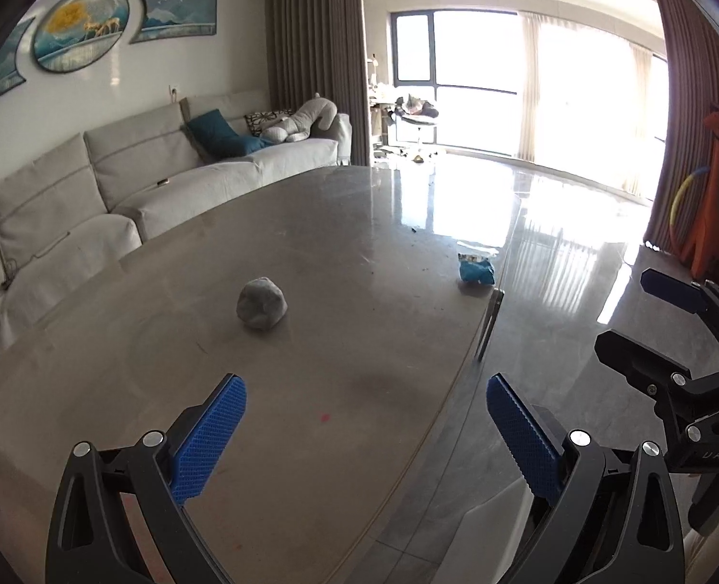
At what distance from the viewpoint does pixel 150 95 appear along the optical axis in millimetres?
1311

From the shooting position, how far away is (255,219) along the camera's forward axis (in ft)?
1.852

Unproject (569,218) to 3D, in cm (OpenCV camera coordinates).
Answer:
(153.1, -54.7, 170.6)

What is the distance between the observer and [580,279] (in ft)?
3.509

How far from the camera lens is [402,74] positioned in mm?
3258

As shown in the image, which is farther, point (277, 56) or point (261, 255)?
point (277, 56)

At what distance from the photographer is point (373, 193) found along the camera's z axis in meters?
0.659

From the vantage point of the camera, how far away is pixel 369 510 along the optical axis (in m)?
0.149

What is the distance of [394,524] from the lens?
0.427m

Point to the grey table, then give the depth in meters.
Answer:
(344, 245), 0.440 meters

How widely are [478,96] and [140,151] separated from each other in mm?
3722

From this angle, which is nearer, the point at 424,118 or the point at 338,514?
the point at 338,514

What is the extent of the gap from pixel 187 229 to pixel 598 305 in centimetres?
140.9

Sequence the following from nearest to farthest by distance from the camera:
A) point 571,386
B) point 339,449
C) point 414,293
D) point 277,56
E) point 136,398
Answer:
point 339,449
point 136,398
point 414,293
point 571,386
point 277,56

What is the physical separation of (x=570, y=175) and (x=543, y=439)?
4.043m

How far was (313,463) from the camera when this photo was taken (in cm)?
17.8

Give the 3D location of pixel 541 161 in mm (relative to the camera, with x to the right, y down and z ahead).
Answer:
(2279, -1654, 2933)

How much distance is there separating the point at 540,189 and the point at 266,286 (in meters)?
2.840

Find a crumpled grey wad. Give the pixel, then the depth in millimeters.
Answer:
[261,303], 285 millimeters
